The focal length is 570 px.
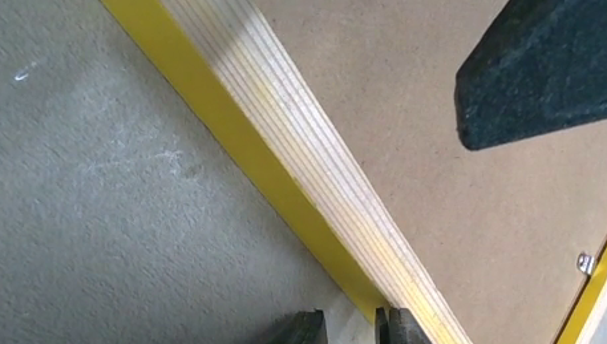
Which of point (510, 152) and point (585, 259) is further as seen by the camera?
point (585, 259)

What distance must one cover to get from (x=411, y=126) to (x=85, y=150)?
0.083m

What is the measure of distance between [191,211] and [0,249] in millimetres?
35

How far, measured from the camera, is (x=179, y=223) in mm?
122

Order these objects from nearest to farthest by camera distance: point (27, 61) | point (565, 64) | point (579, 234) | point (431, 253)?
point (565, 64)
point (27, 61)
point (431, 253)
point (579, 234)

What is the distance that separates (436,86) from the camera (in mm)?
160

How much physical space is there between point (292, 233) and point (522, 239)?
103mm

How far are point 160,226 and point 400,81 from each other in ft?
0.234

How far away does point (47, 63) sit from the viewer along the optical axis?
0.103m

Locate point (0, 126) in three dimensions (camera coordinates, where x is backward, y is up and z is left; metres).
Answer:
(-0.100, 0.007, 0.048)

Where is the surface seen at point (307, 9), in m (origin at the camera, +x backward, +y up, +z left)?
(-0.127, 0.035, -0.001)

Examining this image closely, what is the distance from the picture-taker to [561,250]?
22.3 cm

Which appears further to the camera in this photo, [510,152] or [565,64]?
[510,152]

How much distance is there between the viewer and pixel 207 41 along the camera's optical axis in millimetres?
103

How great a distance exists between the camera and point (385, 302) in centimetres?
14.4

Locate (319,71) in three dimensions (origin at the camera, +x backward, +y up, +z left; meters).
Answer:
(-0.132, 0.023, -0.004)

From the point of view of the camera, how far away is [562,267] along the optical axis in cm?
22.6

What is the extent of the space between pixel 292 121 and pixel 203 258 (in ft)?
0.118

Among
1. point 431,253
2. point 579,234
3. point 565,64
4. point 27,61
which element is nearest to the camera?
point 565,64

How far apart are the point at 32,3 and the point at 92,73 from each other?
0.045 ft

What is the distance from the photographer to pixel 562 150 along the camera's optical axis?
215mm

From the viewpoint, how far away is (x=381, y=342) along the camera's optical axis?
129mm

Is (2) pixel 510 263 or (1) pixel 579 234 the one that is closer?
(2) pixel 510 263
